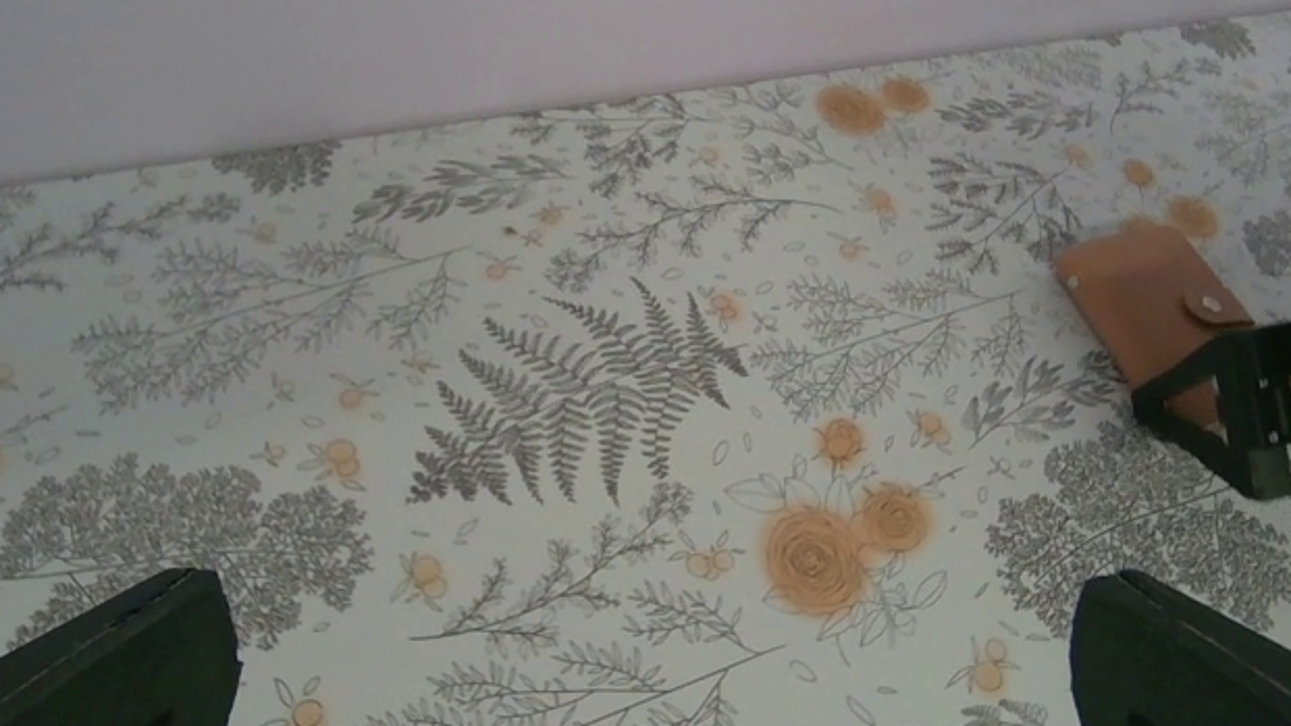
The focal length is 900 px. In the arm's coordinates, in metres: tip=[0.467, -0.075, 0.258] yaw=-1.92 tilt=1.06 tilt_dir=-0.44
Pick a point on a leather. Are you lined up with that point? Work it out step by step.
Leather: at (1156, 304)
Going straight down, the gripper lands: below the image
Offset right in the image ≈ 0.292 m
Offset up in the image ≈ 0.230 m
Image right, in the arm's axes = (cos(yaw), sin(yaw)) = (cos(-1.92), sin(-1.92)) = (-0.342, -0.940)
Image up, in the arm's axes = (-sin(yaw), cos(yaw)) = (0.940, -0.342)
Move = offset right × image right + offset up × image up = 0.292 × (-0.342, -0.940) + 0.230 × (0.940, -0.342) = (0.116, -0.353) m
Target = tip + move = (0.467, -0.075) + (0.116, -0.353) = (0.583, -0.428) m
Length of the move = √(0.116² + (-0.353)²) = 0.372 m
Lined up (within 0.02 m)? 0.372 ≥ 0.02, so no
